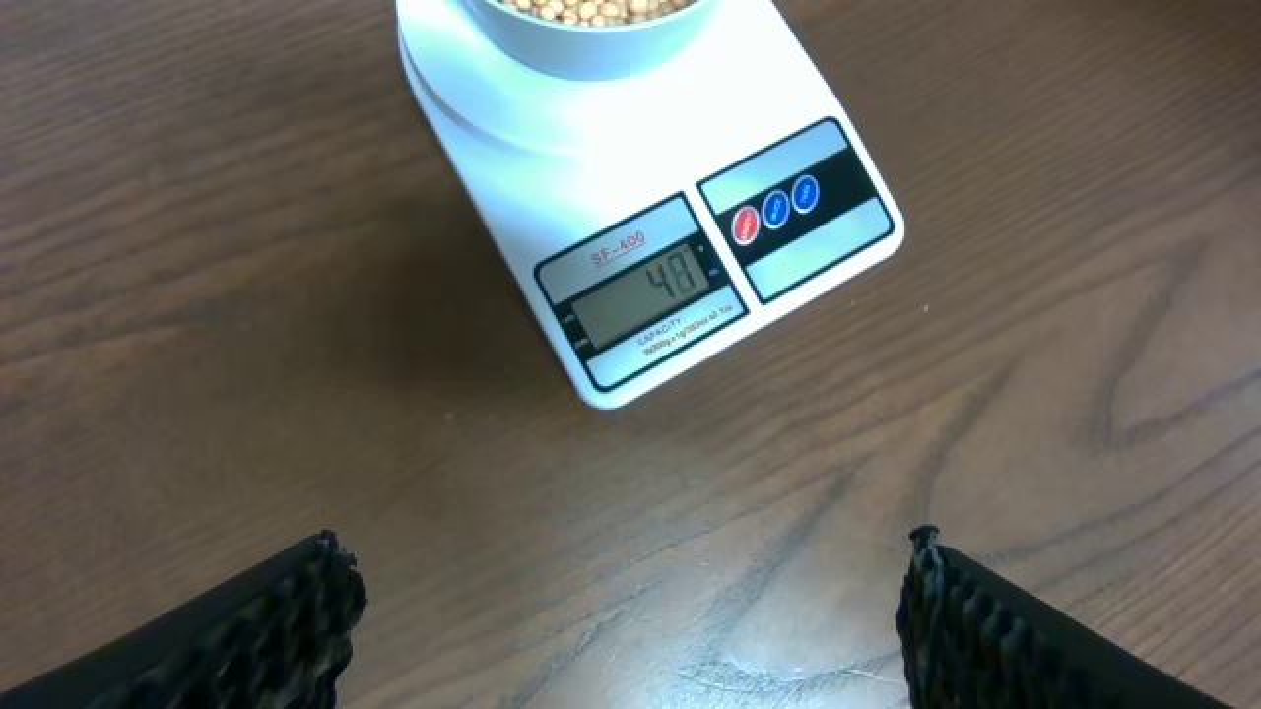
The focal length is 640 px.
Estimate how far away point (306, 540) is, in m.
0.240
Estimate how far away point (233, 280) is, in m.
0.255
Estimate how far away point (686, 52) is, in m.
0.240
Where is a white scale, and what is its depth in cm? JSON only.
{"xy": [495, 166], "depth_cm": 24.6}
